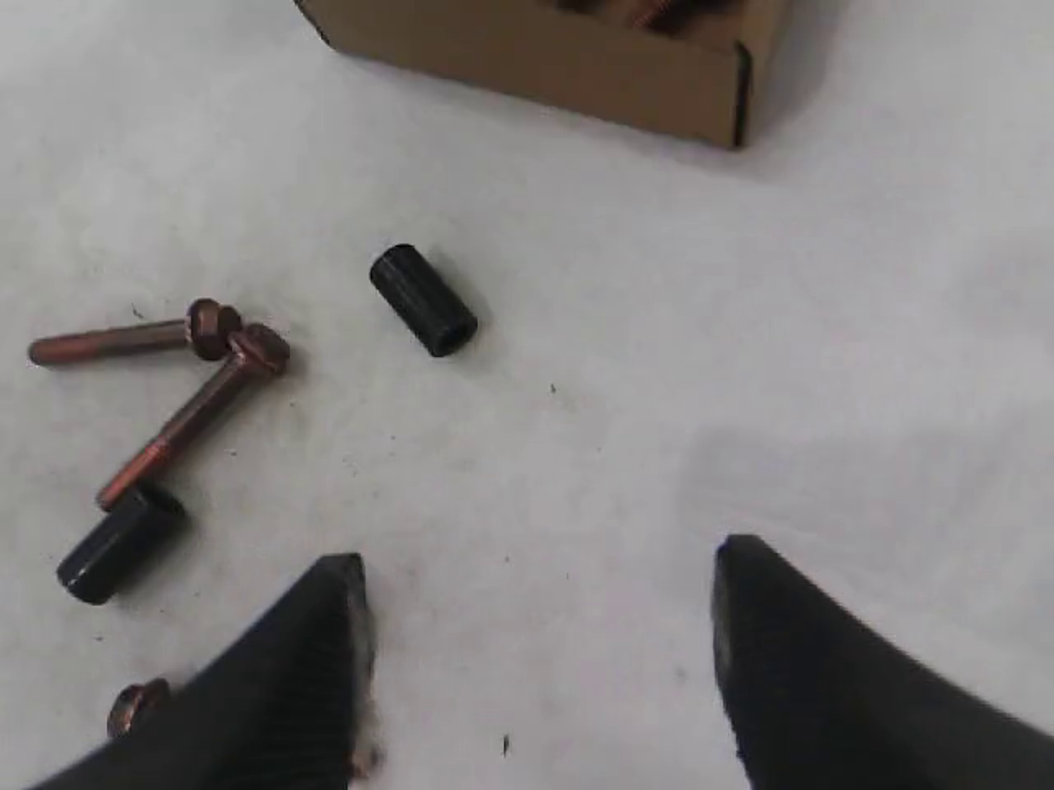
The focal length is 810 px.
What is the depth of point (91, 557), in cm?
23.9
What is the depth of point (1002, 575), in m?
0.206
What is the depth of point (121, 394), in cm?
27.1
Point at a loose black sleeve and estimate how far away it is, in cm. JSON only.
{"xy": [424, 302], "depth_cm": 24.4}
